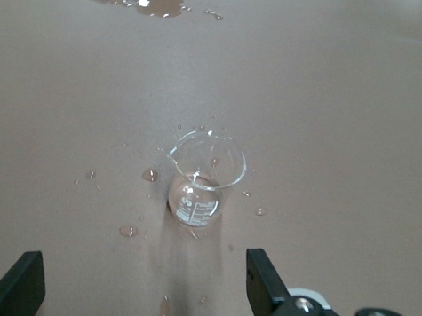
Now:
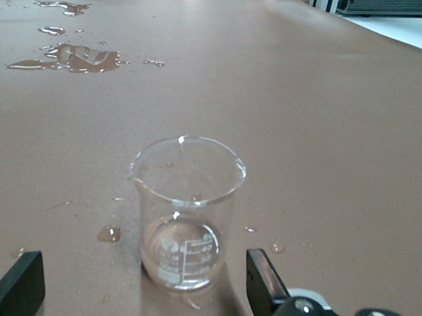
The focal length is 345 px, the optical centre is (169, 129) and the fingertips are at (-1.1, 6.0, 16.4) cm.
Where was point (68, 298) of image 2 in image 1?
[119, 213]
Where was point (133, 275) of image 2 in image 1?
[161, 208]
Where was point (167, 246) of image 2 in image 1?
[185, 202]
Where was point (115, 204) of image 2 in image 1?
[157, 153]
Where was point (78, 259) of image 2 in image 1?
[127, 188]
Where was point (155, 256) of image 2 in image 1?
[176, 203]
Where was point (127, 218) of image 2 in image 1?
[164, 166]
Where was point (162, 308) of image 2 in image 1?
[174, 232]
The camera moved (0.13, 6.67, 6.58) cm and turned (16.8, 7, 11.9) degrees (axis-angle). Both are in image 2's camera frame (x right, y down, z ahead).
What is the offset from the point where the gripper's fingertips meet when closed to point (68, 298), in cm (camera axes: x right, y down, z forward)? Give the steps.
Match in image 1: (119, 213)
Lens distortion: small
Without the rotation = (119, 213) rotated by (-16.8, -7, -11.9) degrees = (98, 351)
Shift in y = 351 − 298 = 53 px
Pixels from centre = 351 − 129 = 222 px
Depth = (focal length × move down − pixels from centre × move ahead) ÷ shift = (345 × 6.67 − 222 × 6.58) ÷ 53 = (2301.15 − 1460.76) ÷ 53 = 840.39 ÷ 53 = 15.9 cm
Right of the camera ≈ -4.6 cm
Down from the camera ≈ 8.0 cm
Offset = (right, down, depth) − fingertips = (-4.6, 8.0, 15.9) − (-1.1, 6.0, 16.4) = (-3.5, 2.0, -0.5) cm
Would the fingertips close on that exact spot? maybe
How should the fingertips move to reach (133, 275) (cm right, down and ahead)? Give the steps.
Match in image 1: (161, 208)
Lens distortion: small
Without the rotation = (161, 208) rotated by (-16.8, -7, -11.9) degrees = (145, 331)
Shift in y = 331 − 275 = 56 px
Pixels from centre = 331 − 129 = 202 px
Depth = (focal length × move down − pixels from centre × move ahead) ÷ shift = (345 × 6.67 − 202 × 6.58) ÷ 56 = (2301.15 − 1329.16) ÷ 56 = 971.99 ÷ 56 = 17.4 cm
Right of the camera = (x − centre x) × depth ÷ focal length = (133 − 169) × 17.4 ÷ 345 = -1.8 cm
Down from the camera = (y − centre y) × depth ÷ focal length = (275 − 129) × 17.4 ÷ 345 = 7.4 cm
Offset = (right, down, depth) − fingertips = (-1.8, 7.4, 17.4) − (-1.1, 6.0, 16.4) = (-0.7, 1.4, 1.0) cm
Would the fingertips close on that exact spot? maybe
